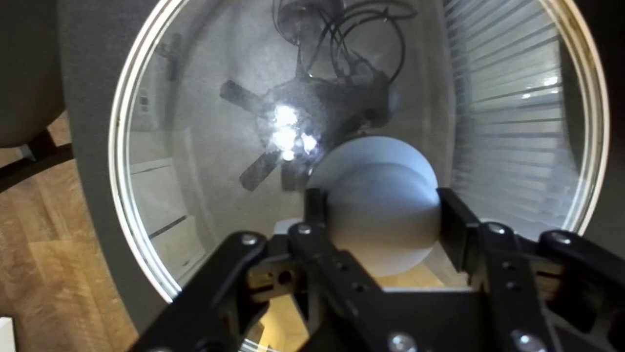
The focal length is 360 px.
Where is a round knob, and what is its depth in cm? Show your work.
Location: (386, 220)
Edges: (354, 140), (410, 268)
Apparent size = √((410 − 354)² + (268 − 140)²) = 140 px
Actual size ≈ 6.2 cm
Depth = focal length × actual size ÷ apparent size = 360 × 6.2 ÷ 140 = 15.9 cm
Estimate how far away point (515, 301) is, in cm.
8.2
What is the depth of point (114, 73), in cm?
22.9
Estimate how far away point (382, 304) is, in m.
0.08
